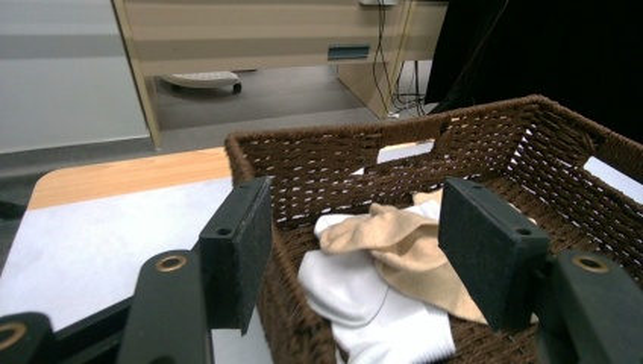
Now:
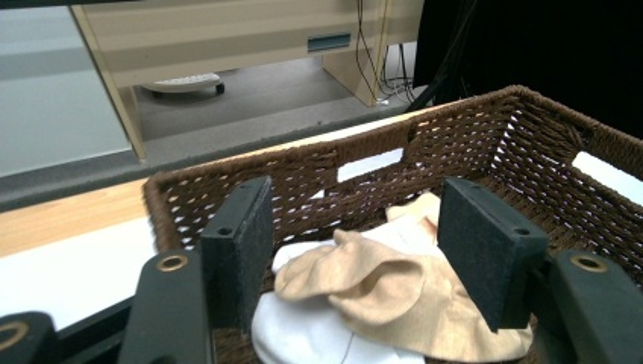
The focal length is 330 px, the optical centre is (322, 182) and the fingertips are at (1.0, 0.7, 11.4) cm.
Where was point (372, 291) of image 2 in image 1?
[409, 251]
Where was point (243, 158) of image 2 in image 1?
[305, 127]
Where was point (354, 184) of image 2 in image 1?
[389, 166]
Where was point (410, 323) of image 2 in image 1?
[438, 284]
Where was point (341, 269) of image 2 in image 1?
[382, 231]
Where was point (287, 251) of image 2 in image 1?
[326, 219]
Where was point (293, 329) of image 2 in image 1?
[336, 280]
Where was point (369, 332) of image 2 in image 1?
[403, 287]
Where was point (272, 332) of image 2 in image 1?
[317, 281]
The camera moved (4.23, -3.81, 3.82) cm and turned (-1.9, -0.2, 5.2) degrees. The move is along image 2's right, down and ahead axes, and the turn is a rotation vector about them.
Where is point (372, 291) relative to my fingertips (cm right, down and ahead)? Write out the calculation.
Match in image 1: (409, 251)
Lens distortion: small
Corrected for the turn = (409, 251) rotated by (1.9, 0.2, -5.2) degrees = (415, 232)
Parallax in y = 232 − 291 = -59 px
Pixels from centre = 232 − 182 = 50 px
Depth = (focal length × move down − pixels from centre × move ahead) / parallax = (330 × (-3.81) − 50 × 3.82) / (-59) = (-1257.3 − 191) / (-59) = -1448.3 / (-59) = 24.5 cm
Right of the camera = (x − centre x) × depth / focal length = (372 − 322) × 24.5 / 330 = 3.7 cm
Down from the camera = (y − centre y) × depth / focal length = (291 − 182) × 24.5 / 330 = 8.1 cm
From the fingertips = (right, down, depth) − fingertips = (3.7, 8.1, 24.5) − (1.0, 0.7, 11.4) = (2.7, 7.4, 13.1) cm
Between the fingers? no
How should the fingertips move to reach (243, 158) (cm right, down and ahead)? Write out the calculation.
Match in image 1: (305, 127)
Lens distortion: small
Corrected for the turn = (305, 127) rotated by (1.9, 0.2, -5.2) degrees = (301, 117)
Parallax in x = 301 − 243 = 58 px
Pixels from centre = 301 − 322 = -21 px
Depth = (focal length × move right − pixels from centre × move ahead) / parallax = (330 × 4.23 − (-21) × 3.82) / 58 = (1395.9 − (-80.22)) / 58 = 1476.12 / 58 = 25.5 cm
Right of the camera = (x − centre x) × depth / focal length = (243 − 322) × 25.5 / 330 = -6.1 cm
Down from the camera = (y − centre y) × depth / focal length = (158 − 182) × 25.5 / 330 = -1.9 cm
From the fingertips = (right, down, depth) − fingertips = (-6.1, -1.9, 25.5) − (1.0, 0.7, 11.4) = (-7.1, -2.6, 14.1) cm
Between the fingers? no
